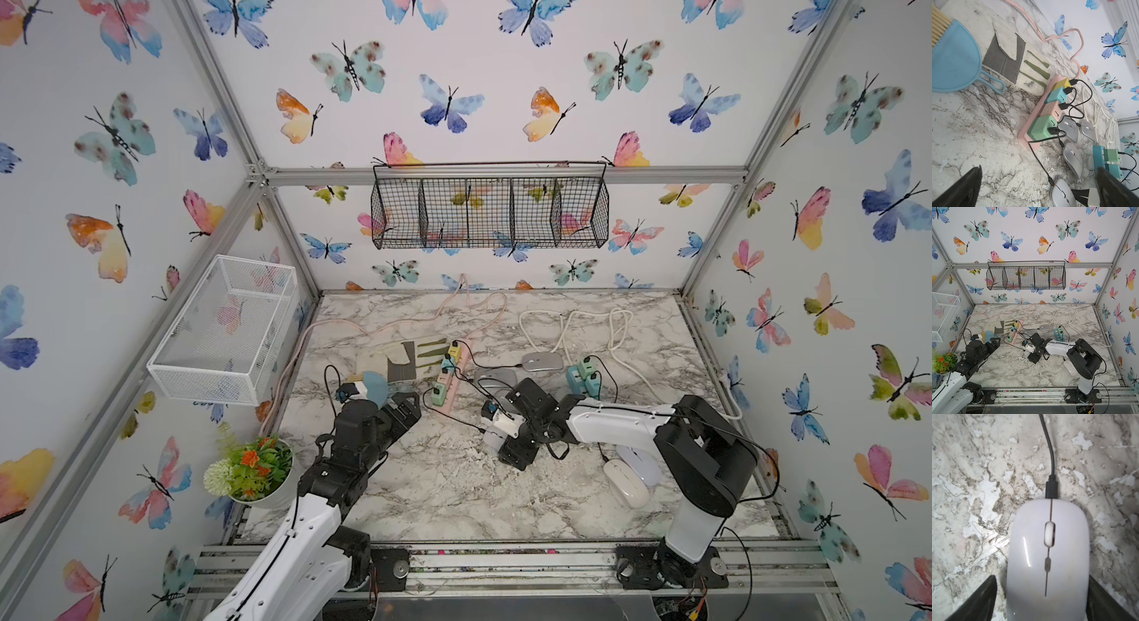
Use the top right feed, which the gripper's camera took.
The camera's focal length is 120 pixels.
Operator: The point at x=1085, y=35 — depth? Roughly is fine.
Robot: 0.48 meters
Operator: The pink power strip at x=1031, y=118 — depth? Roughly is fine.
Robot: 0.26 meters
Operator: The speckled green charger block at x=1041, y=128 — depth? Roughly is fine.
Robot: 0.20 meters
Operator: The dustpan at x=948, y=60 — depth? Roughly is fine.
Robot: 0.18 meters
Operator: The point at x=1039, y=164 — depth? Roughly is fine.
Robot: 0.26 meters
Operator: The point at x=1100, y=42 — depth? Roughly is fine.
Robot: 0.49 meters
